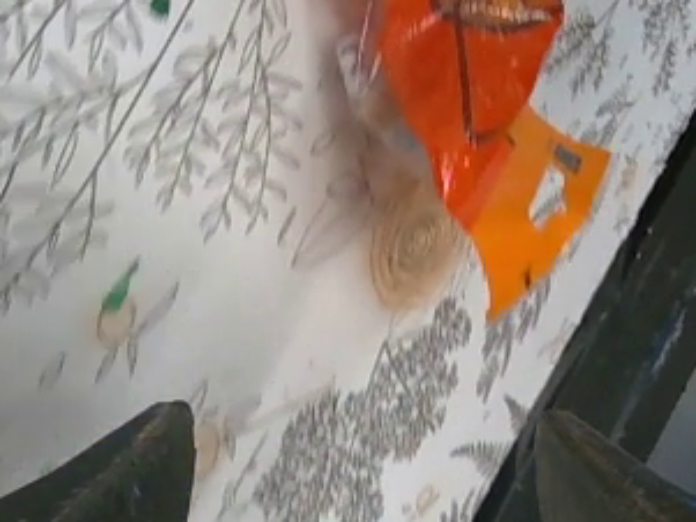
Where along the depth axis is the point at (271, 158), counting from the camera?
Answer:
0.181 metres
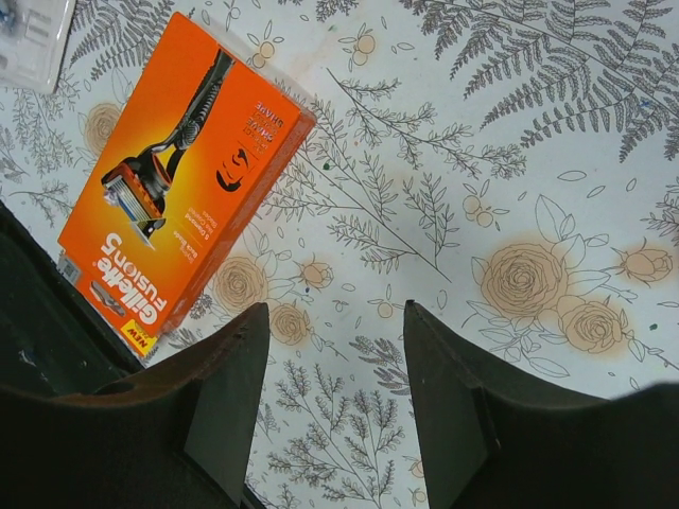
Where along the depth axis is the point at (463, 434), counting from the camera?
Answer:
0.077 metres
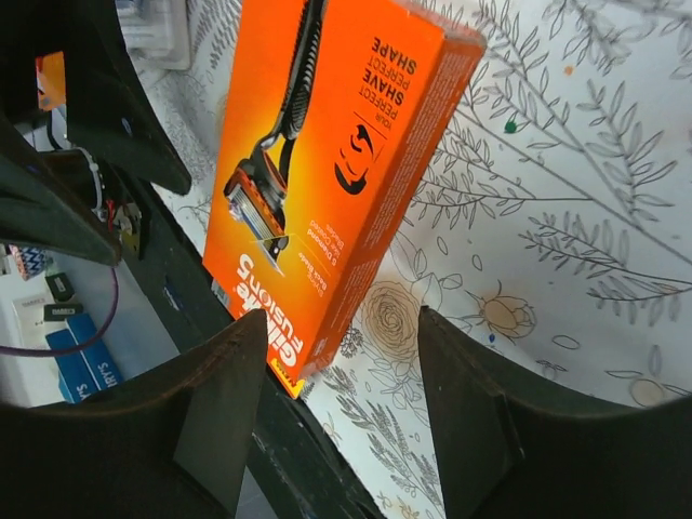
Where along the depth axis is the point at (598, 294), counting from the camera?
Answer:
0.129 metres
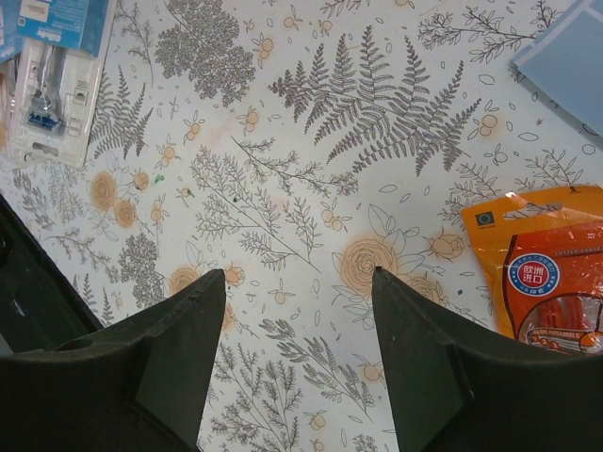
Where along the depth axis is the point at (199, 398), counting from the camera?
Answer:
0.112 metres
